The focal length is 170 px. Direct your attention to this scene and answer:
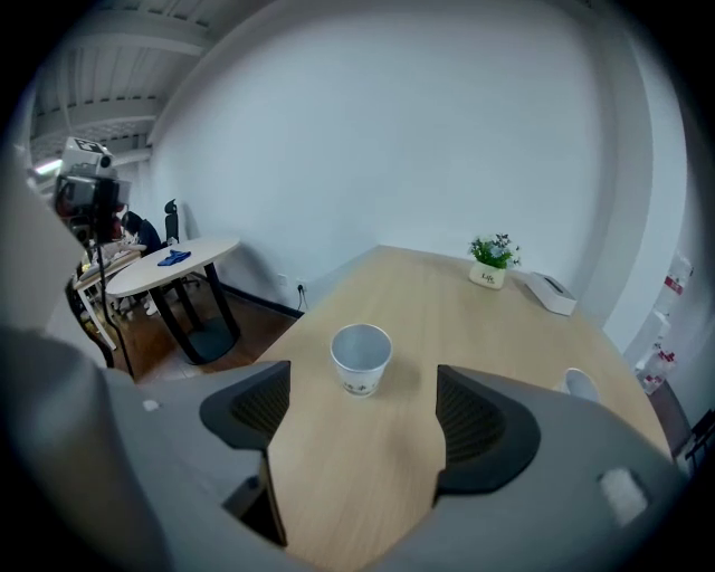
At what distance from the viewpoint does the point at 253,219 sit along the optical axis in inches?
44.85

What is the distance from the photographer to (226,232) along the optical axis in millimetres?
1322

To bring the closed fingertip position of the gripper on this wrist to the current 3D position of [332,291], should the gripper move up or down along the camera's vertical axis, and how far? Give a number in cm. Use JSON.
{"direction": "up", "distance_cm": 3.5}

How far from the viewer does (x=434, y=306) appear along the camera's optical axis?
0.419m

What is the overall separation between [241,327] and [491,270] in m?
1.761

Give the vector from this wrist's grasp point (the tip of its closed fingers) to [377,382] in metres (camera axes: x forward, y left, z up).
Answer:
(0.101, -0.031, -0.079)

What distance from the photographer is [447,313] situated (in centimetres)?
39.4

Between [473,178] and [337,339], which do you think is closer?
[337,339]

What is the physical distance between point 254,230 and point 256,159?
538 millimetres

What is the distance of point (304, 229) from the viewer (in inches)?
40.46

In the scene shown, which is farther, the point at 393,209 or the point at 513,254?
the point at 393,209

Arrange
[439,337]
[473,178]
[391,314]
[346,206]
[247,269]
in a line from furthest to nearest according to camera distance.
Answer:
1. [247,269]
2. [346,206]
3. [473,178]
4. [391,314]
5. [439,337]

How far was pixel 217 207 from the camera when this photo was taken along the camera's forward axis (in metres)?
1.232

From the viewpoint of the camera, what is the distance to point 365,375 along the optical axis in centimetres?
18.0

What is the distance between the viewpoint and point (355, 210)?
865 millimetres

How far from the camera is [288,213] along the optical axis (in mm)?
1016

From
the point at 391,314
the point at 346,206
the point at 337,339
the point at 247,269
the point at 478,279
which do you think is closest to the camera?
the point at 337,339

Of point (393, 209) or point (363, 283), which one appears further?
point (393, 209)

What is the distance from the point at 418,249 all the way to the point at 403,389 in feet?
2.428

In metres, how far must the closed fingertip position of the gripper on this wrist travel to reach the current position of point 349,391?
0.149

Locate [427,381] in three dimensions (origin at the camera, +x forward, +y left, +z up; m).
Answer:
(0.238, -0.110, -0.156)

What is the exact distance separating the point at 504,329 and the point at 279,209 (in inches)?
50.66

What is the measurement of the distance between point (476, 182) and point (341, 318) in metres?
0.815

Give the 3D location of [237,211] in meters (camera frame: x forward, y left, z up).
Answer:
(1.162, 1.009, 0.606)

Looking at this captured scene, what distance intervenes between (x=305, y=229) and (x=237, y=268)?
98.6 cm

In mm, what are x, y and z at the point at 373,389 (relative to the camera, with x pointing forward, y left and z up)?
(215, -21, -148)

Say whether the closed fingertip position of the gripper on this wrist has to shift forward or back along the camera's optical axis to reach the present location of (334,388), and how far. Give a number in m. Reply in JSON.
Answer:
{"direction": "forward", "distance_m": 0.120}
